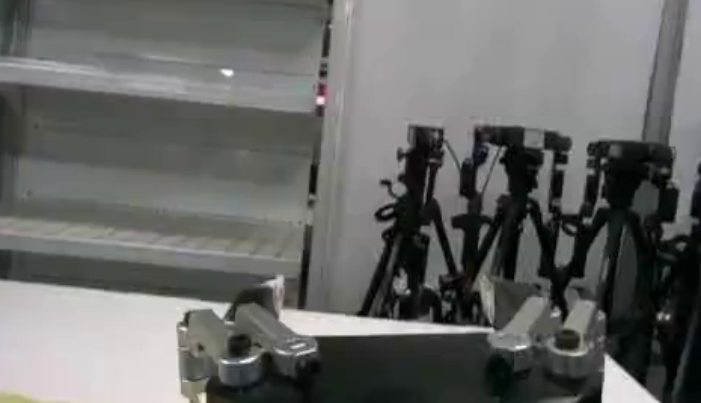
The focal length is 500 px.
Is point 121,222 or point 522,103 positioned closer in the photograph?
point 121,222

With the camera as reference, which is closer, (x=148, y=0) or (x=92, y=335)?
(x=92, y=335)

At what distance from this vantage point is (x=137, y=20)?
1.450 meters

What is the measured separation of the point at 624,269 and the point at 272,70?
3.650 ft

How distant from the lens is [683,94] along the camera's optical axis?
1.604 m

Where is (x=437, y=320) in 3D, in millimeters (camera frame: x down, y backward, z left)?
(285, -1202, -211)

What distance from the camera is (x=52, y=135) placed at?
1.459 meters

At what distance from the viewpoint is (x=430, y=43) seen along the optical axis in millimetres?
1577

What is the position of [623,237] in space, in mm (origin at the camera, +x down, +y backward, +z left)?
(94, -1257, -707)

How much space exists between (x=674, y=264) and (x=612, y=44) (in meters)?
0.756

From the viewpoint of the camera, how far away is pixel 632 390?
20.44 inches

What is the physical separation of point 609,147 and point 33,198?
1604 millimetres

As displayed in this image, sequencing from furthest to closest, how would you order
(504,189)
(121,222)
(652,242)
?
(504,189) → (121,222) → (652,242)

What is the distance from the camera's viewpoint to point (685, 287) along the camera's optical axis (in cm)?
126.3

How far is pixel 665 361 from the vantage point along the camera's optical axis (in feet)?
4.037

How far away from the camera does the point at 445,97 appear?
62.77 inches

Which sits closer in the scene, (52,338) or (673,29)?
(52,338)

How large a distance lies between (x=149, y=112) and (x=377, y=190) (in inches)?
27.85

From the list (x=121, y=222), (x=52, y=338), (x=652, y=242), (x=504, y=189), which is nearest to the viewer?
(x=52, y=338)

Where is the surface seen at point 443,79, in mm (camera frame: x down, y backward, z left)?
(-394, -1589, -303)

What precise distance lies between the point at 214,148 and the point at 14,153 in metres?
0.573

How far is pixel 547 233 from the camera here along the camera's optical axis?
1.296 metres

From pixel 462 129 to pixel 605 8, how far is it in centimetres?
62.7
